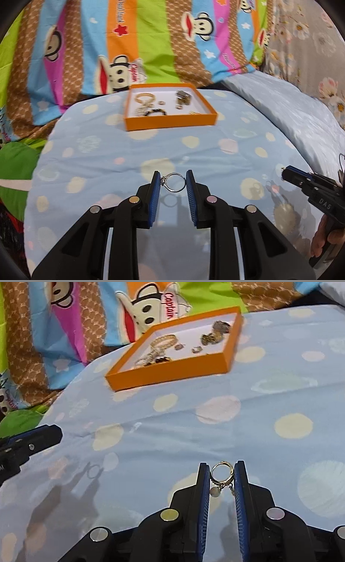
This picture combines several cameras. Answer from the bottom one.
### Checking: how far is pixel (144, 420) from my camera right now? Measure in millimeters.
I'd estimate 285 mm.

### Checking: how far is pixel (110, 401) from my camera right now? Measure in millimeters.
I'd estimate 371 mm.

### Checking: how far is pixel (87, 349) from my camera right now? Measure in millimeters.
I'd estimate 699 mm.

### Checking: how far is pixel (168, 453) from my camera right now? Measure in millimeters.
I'd estimate 229 mm.

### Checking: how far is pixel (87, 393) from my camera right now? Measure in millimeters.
I'd estimate 448 mm.

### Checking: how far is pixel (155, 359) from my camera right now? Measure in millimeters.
I'd estimate 420 mm.

